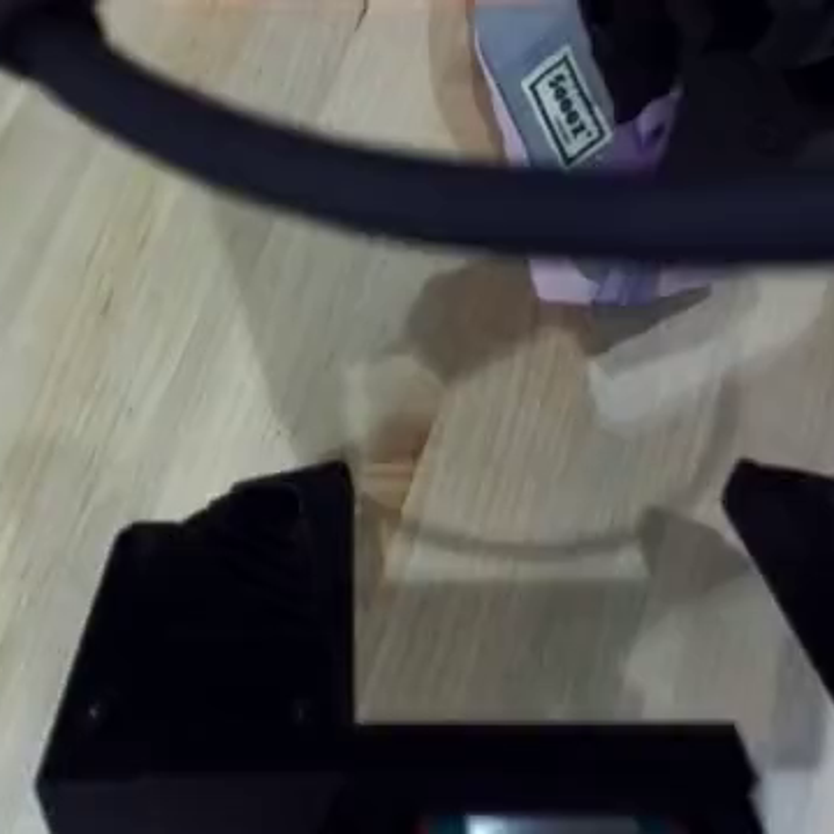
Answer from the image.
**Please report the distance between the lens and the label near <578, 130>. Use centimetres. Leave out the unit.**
28.6

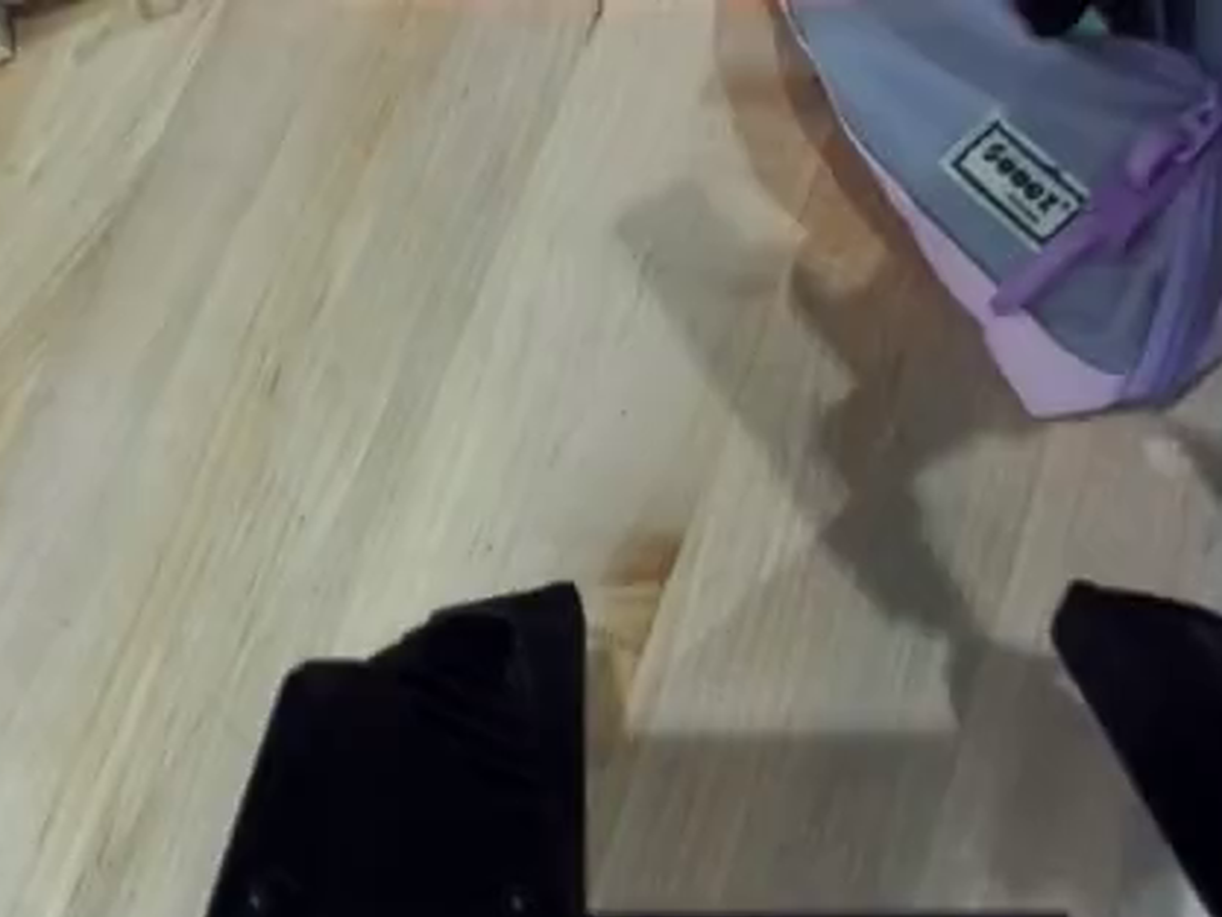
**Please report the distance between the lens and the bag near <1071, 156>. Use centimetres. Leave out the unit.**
26.5

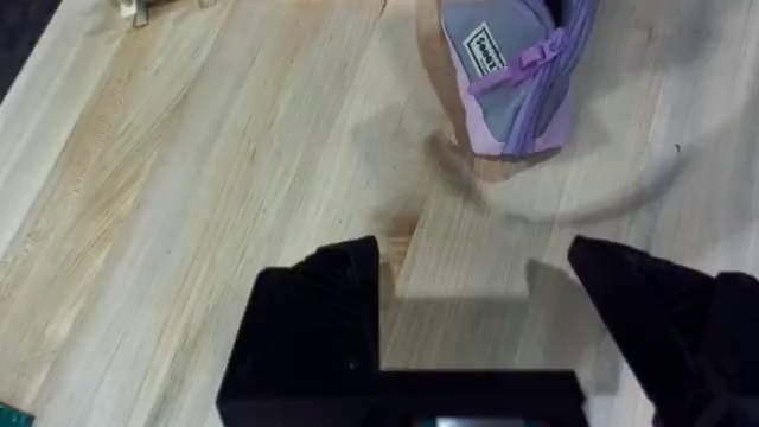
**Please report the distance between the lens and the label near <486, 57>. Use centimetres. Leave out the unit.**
28.2

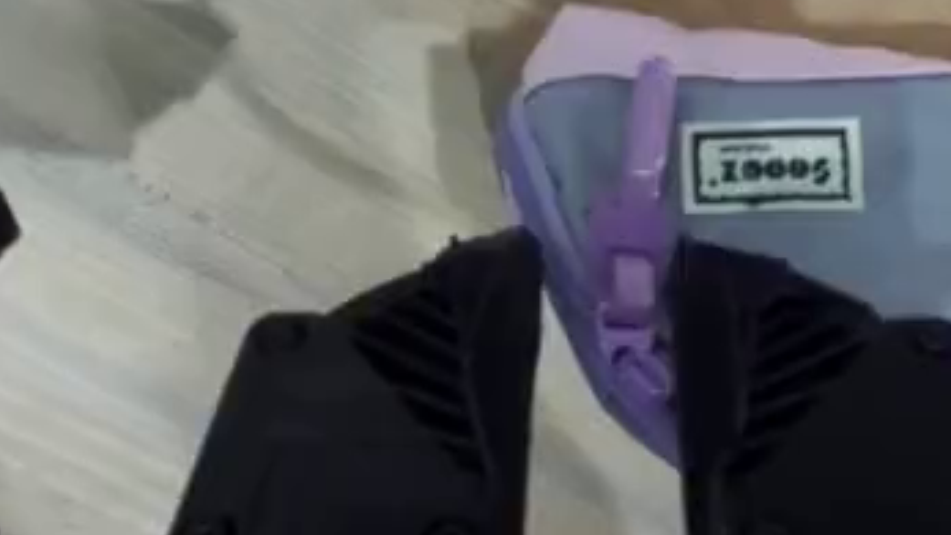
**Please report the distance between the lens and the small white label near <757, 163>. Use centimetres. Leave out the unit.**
21.9

